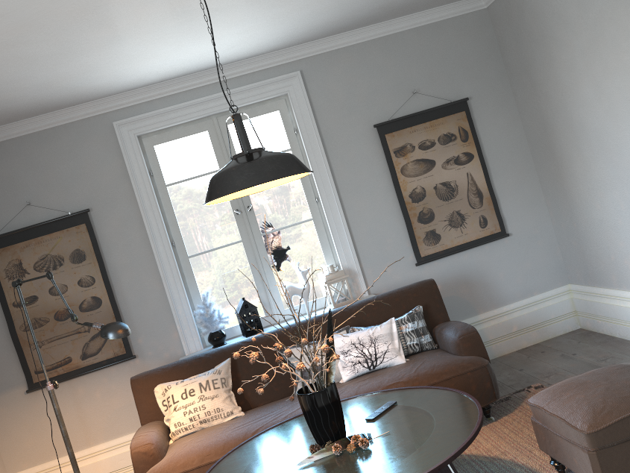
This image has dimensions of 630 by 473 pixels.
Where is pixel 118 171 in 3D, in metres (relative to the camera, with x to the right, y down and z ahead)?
(-1.44, -0.48, 4.85)

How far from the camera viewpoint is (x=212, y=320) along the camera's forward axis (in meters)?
4.82

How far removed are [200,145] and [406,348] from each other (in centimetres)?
215

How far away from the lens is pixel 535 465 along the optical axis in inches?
126

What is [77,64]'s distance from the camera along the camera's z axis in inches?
153

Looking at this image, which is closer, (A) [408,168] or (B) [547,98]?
(B) [547,98]

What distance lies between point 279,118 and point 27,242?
2041 millimetres

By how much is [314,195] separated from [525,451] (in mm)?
2452

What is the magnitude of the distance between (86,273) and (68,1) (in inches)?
90.2

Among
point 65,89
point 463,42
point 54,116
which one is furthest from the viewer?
point 463,42

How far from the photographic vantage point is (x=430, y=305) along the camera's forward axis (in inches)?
177

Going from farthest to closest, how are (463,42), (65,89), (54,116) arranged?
(463,42), (54,116), (65,89)

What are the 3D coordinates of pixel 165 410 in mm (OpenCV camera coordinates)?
(-936, 1086, 4146)

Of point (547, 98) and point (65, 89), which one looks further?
point (547, 98)

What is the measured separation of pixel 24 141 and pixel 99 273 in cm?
109

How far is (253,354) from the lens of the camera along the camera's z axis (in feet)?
9.25

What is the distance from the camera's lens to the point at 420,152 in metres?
5.10

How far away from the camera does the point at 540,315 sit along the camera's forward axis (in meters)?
5.21

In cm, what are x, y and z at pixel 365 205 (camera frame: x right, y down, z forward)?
(39, -24, 508)

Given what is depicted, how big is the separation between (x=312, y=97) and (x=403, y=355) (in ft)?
6.87

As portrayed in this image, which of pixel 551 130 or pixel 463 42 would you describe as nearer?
pixel 551 130

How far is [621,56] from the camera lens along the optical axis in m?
3.83

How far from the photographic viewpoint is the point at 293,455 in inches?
117
